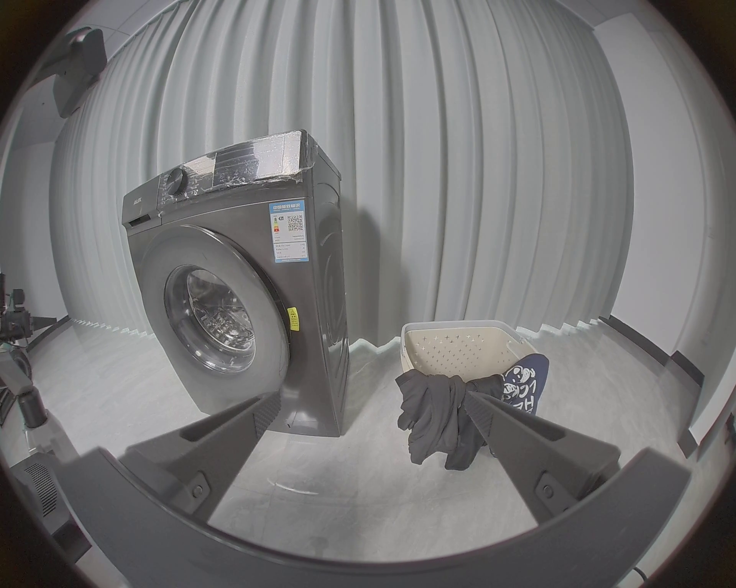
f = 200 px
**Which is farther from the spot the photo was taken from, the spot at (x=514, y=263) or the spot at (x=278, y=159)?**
spot at (x=514, y=263)

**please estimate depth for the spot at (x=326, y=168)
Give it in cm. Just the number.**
42.4

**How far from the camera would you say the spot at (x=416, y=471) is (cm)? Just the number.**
46.4

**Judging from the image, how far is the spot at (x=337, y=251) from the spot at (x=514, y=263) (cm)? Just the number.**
94.7

